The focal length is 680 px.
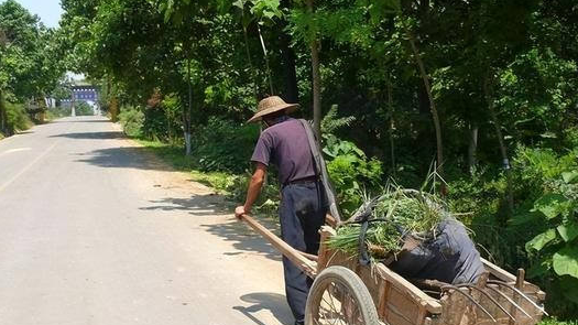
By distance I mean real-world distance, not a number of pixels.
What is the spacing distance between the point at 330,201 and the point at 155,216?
6.35m

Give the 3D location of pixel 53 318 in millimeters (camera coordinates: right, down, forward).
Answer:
(-1965, 1304, 5650)

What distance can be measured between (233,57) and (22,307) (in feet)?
45.1

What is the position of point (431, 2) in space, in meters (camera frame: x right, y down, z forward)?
(2.41, -2.70, 11.45)

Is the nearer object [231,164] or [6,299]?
[6,299]

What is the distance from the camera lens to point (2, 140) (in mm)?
39818

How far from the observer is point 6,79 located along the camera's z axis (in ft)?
153

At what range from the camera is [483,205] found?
386 inches

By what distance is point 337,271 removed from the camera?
416cm

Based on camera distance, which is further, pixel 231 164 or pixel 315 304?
pixel 231 164

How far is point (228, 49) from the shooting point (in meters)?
20.5

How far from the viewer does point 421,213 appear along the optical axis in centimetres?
423

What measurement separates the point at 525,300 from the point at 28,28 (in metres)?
73.4

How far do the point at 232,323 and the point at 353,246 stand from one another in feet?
5.81

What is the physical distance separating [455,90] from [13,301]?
7432mm

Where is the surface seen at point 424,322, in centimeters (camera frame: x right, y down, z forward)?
(73, 86, 362)

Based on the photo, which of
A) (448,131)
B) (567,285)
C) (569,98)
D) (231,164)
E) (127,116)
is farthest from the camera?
(127,116)

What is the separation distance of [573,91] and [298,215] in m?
8.33

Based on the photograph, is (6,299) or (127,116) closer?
(6,299)

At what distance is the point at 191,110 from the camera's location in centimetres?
2438

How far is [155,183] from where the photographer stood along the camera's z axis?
1655 centimetres

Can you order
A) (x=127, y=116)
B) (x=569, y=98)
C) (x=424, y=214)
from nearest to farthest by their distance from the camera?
(x=424, y=214) → (x=569, y=98) → (x=127, y=116)

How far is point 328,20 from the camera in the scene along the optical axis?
341 inches
